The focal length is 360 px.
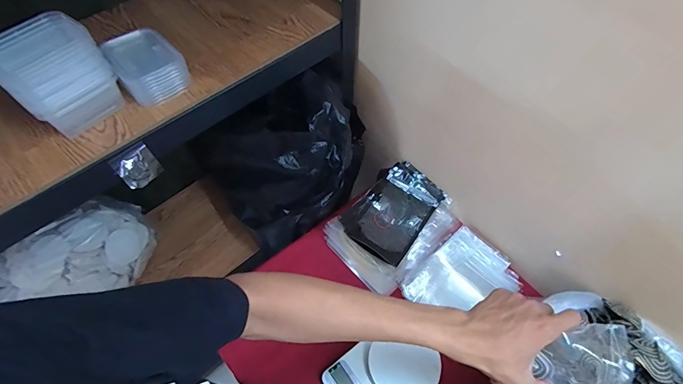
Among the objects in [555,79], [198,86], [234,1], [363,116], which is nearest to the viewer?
[198,86]

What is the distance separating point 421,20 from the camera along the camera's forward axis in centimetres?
62.9

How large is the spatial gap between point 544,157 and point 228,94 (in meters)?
0.54

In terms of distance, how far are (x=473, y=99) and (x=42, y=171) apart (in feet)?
2.21

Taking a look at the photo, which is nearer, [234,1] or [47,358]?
[47,358]

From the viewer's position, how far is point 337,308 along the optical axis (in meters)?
0.38

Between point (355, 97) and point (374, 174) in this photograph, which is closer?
point (355, 97)

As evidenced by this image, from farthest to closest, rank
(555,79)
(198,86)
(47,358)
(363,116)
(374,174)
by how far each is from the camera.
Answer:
(374,174)
(363,116)
(555,79)
(198,86)
(47,358)

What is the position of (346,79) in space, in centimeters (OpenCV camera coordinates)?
(1.0, -21.8, 69.3)

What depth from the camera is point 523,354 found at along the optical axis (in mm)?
388

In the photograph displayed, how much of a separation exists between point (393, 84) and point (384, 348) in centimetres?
49.0

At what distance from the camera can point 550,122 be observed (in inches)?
24.04

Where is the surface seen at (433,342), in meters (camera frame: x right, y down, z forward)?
(0.099, 0.163, 0.385)

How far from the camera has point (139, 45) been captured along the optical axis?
1.711ft

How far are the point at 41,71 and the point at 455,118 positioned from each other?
2.076 feet

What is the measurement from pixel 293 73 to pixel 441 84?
0.28 meters

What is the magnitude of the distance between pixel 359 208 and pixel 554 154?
36.3 cm

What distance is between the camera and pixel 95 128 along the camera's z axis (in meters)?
0.49

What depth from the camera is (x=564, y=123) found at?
1.962ft

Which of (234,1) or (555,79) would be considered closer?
(555,79)

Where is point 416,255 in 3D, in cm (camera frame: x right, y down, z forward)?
(14.5, 12.3, 69.4)

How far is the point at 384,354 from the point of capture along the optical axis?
595 mm

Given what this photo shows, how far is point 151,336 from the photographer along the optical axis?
28.3 cm
